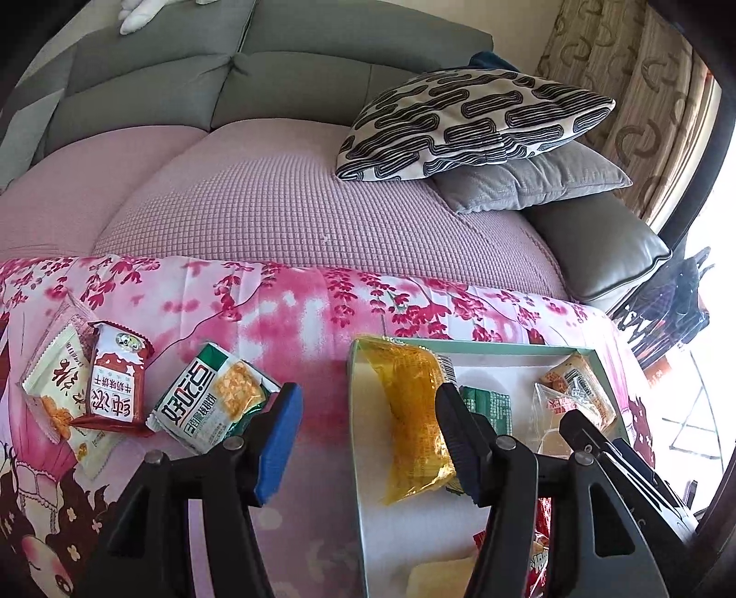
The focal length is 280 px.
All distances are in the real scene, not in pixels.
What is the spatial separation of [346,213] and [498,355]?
0.736 feet

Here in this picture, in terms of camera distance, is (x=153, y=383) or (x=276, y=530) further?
(x=153, y=383)

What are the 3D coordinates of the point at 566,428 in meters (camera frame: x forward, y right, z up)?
(0.127, 0.117, -0.065)

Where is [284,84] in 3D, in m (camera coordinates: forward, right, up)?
(0.518, -0.211, 0.593)

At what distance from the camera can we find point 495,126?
27.6cm

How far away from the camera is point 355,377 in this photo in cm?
16.7

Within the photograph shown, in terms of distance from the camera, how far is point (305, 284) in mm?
236

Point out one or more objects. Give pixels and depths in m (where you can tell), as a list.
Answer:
- yellow packet (414, 422): 0.138 m
- pink floral cloth (285, 322): 0.208 m
- pale packet (50, 395)
- small red packet (115, 386)
- green-and-white cracker packet (212, 405): 0.138 m

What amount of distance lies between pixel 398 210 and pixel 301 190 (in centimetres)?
12.4

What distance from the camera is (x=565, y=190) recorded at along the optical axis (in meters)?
0.362

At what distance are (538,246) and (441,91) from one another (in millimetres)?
298

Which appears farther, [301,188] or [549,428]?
[301,188]

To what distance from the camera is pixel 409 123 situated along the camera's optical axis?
0.320 meters

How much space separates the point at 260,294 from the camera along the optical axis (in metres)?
0.218

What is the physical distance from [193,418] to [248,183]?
0.294 meters

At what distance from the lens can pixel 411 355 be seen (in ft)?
0.531

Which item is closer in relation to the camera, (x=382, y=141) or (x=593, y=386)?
(x=593, y=386)

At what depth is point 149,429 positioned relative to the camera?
0.127 meters
